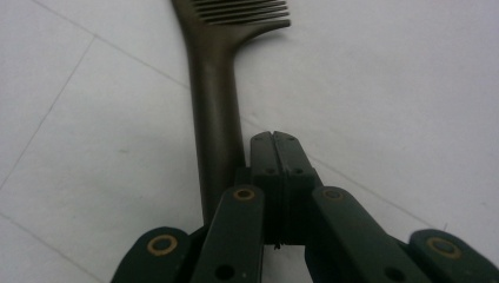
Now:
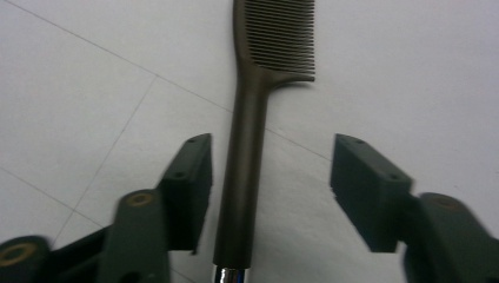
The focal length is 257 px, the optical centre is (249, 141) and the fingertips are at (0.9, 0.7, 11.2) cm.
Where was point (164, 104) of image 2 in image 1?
[103, 75]
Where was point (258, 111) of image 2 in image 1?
[224, 88]
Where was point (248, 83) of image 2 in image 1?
[203, 51]
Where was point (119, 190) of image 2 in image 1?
[45, 183]
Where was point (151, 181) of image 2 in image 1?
[84, 174]
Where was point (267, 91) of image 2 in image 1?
[230, 56]
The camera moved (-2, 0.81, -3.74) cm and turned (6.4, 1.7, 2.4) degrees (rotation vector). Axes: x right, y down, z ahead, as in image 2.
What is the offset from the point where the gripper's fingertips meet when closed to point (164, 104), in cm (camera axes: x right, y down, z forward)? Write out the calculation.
Match in image 1: (103, 75)
Lens distortion: small
With the camera's turn undone = (103, 75) rotated by (-6.4, -1.7, -2.4) degrees = (94, 110)
Parallax in x = 94 - 164 = -70 px
Pixels from centre = 94 - 249 = -155 px
Depth = (focal length · move right - pixels from centre · move ahead) / parallax = (257 · (-2) - (-155) · (-3.74)) / (-70) = (-514 - 579.7) / (-70) = -1093.7 / (-70) = 15.6 cm
Right of the camera = (x - centre x) · depth / focal length = (164 - 249) · 15.6 / 257 = -5.2 cm
Down from the camera = (y - centre y) · depth / focal length = (104 - 141) · 15.6 / 257 = -2.2 cm
From the fingertips = (right, down, depth) - fingertips = (-5.2, -2.2, 15.6) - (0.9, 0.7, 11.2) = (-6.1, -2.9, 4.4) cm
Between the fingers? no
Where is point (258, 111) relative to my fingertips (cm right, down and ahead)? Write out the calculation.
Match in image 1: (224, 88)
Lens distortion: small
With the camera's turn undone = (224, 88) rotated by (-6.4, -1.7, -2.4) degrees = (215, 118)
Parallax in x = 215 - 258 = -43 px
Pixels from centre = 215 - 249 = -34 px
Depth = (focal length · move right - pixels from centre · move ahead) / parallax = (257 · (-2) - (-34) · (-3.74)) / (-43) = (-514 - 127.16) / (-43) = -641.16 / (-43) = 14.9 cm
Right of the camera = (x - centre x) · depth / focal length = (258 - 249) · 14.9 / 257 = 0.5 cm
Down from the camera = (y - centre y) · depth / focal length = (111 - 141) · 14.9 / 257 = -1.7 cm
From the fingertips = (right, down, depth) - fingertips = (0.5, -1.7, 14.9) - (0.9, 0.7, 11.2) = (-0.4, -2.4, 3.7) cm
Between the fingers? no
